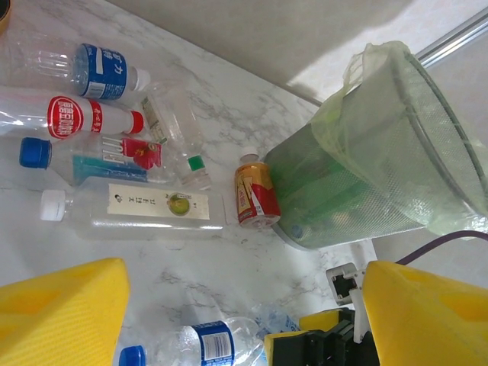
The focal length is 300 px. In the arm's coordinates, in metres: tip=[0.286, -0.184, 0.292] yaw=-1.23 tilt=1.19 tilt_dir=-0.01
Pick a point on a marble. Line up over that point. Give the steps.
Marble: pixel (185, 278)
Where the gripper would land: (55, 329)
Gap right in the picture ≈ 0.132 m
Gap up in the picture ≈ 0.069 m
Picture right, in the arm's axes = (cos(yaw), sin(yaw)) = (cos(-1.23), sin(-1.23)) = (0.334, -0.942)
Picture up, in the arm's axes = (-sin(yaw), cos(yaw)) = (0.942, 0.334)
Move = gap right × picture right + gap up × picture up = 0.132 × (0.334, -0.942) + 0.069 × (0.942, 0.334) = (0.109, -0.101) m
New position = tip + move = (0.286, -0.184) + (0.109, -0.101) = (0.395, -0.285) m
Length of the move = √(0.109² + (-0.101)²) = 0.149 m
Lined up before the move (within 0.02 m)? 0.149 ≥ 0.02, so no
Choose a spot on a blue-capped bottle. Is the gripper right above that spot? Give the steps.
Blue-capped bottle: pixel (227, 342)
Where the gripper would land: (55, 329)
Gap right in the picture ≈ 0.162 m
Gap up in the picture ≈ -0.005 m
Picture right, in the arm's axes = (cos(yaw), sin(yaw)) = (cos(-1.23), sin(-1.23)) = (0.334, -0.942)
Picture up, in the arm's axes = (-sin(yaw), cos(yaw)) = (0.942, 0.334)
Move = gap right × picture right + gap up × picture up = 0.162 × (0.334, -0.942) + (-0.005) × (0.942, 0.334) = (0.049, -0.154) m
New position = tip + move = (0.286, -0.184) + (0.049, -0.154) = (0.335, -0.338) m
Length of the move = √(0.049² + (-0.154)²) = 0.162 m
Lined up (within 0.02 m)? 0.162 ≥ 0.02, so no
